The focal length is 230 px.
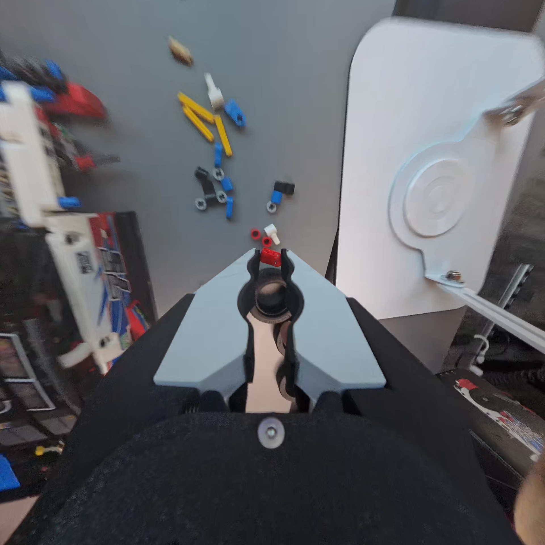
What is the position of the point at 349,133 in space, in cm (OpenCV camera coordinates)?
(5.7, -10.4, 17.0)

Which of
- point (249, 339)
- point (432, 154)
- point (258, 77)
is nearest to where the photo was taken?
point (249, 339)

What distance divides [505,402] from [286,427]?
1.024 ft

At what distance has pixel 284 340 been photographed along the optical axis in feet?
0.668

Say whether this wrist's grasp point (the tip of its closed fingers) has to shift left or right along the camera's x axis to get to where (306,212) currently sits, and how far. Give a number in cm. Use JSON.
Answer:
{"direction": "right", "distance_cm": 2.8}

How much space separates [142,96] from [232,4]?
77 mm

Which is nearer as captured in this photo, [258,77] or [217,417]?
[217,417]

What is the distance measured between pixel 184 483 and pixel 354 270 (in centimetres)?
19.4

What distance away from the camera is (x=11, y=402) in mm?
117

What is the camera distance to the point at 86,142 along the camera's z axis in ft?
0.477

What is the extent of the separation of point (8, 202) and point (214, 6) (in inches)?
6.32

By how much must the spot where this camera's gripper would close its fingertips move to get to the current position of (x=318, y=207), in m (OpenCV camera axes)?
(0.038, -0.039, 0.035)

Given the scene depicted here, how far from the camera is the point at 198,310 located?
0.087 metres

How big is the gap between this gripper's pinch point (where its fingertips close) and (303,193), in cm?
6.1

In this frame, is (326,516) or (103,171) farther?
(103,171)

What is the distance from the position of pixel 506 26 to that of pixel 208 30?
0.716 ft

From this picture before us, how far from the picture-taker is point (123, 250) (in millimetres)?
161

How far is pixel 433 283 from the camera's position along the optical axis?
22.9cm

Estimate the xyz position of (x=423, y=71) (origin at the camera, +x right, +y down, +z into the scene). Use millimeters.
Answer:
(110, -146, 166)

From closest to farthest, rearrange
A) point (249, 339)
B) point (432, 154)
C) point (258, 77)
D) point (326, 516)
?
point (326, 516) → point (249, 339) → point (258, 77) → point (432, 154)

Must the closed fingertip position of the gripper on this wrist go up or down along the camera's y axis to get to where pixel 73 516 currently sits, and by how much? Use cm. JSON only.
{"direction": "down", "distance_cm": 5.6}

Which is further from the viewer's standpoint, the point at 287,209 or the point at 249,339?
the point at 287,209

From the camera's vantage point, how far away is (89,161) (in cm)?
13.5

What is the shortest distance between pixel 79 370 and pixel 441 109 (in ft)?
1.000

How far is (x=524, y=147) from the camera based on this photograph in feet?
0.664

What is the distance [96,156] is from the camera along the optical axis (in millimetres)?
135

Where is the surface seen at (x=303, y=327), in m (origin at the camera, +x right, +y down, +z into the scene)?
(0.011, 0.019, 0.080)
